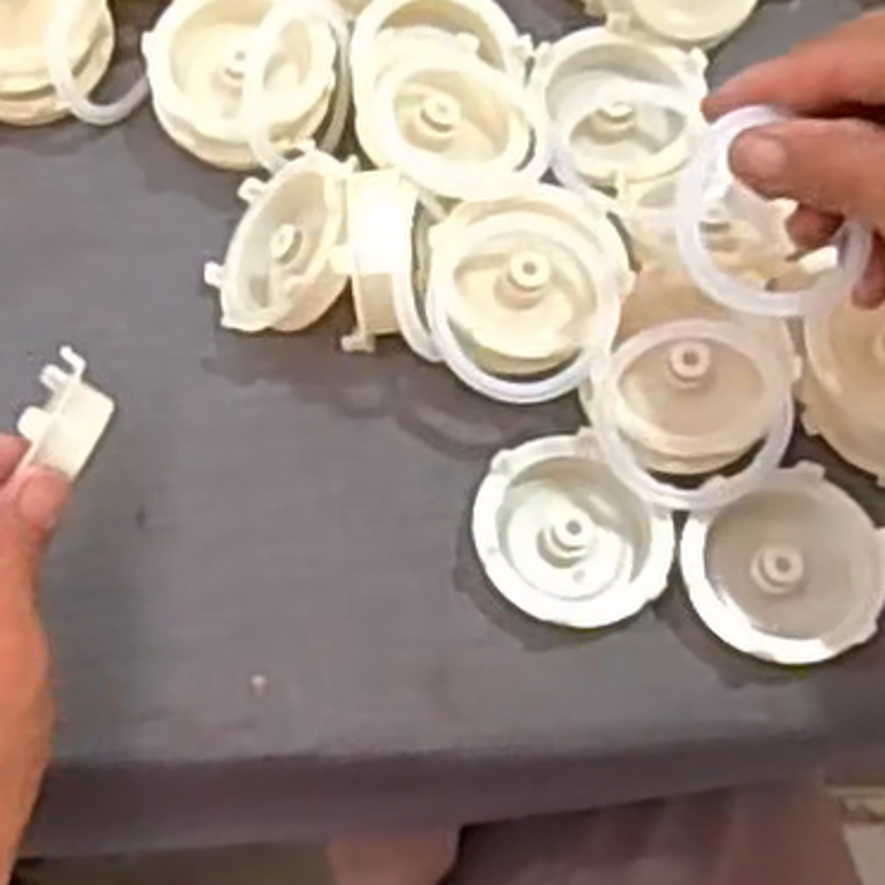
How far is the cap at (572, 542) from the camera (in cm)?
46.8
